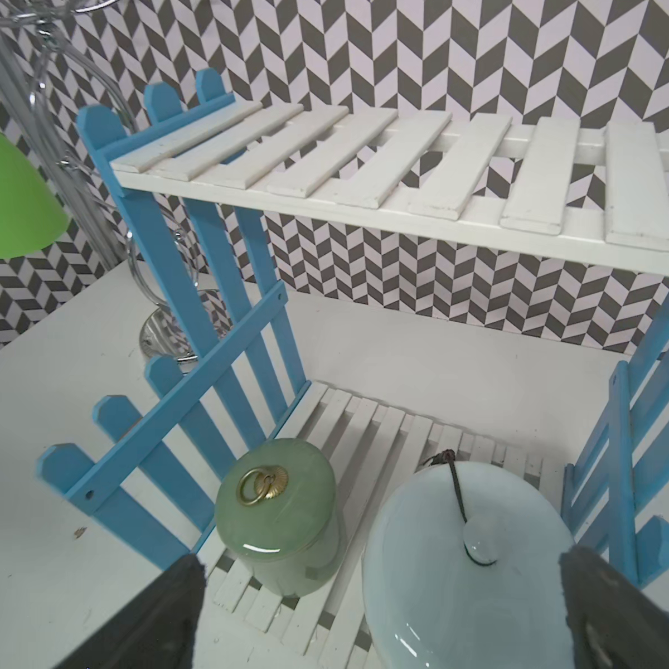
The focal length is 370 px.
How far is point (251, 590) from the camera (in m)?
0.298
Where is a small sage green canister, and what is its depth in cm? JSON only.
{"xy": [279, 517], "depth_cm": 24.1}
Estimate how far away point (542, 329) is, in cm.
47.1
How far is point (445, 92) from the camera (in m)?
0.352
